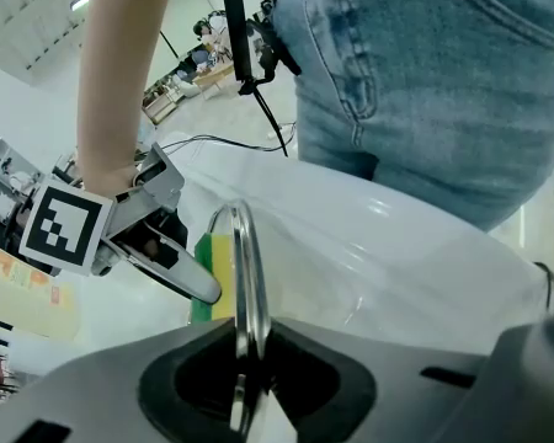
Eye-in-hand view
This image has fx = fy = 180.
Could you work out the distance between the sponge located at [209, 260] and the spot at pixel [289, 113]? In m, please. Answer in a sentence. The direct distance between the sponge located at [209, 260] and the spot at pixel [289, 113] works out to 1.905 meters.
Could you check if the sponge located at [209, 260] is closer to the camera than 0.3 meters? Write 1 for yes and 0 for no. 1
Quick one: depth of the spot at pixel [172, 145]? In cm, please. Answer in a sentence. The range from the camera to the spot at pixel [172, 145] is 31.8 centimeters.
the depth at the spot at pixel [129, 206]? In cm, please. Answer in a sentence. Along the camera's viewing axis, the spot at pixel [129, 206] is 12.1 centimeters out.
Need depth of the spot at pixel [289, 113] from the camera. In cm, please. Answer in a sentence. The z-distance from the camera to the spot at pixel [289, 113] is 171.7 centimeters.
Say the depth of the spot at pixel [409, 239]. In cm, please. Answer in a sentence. Measured from the camera, the spot at pixel [409, 239] is 13.4 centimeters away.
